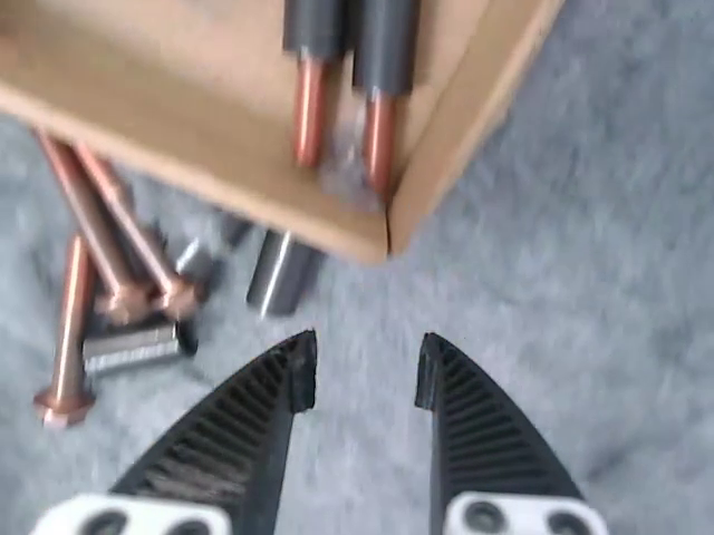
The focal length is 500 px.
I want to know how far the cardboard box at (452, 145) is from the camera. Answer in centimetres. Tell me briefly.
Around 13.0 cm.
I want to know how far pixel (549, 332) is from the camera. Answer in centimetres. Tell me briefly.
Around 18.8 cm.
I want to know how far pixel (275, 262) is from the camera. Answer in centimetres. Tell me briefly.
Around 16.5 cm.
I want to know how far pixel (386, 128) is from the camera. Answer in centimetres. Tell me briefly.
Around 15.2 cm.
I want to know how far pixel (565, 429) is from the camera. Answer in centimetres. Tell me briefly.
Around 20.3 cm.
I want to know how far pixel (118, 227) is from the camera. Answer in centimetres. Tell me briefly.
Around 17.1 cm.
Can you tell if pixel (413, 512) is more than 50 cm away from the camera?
no
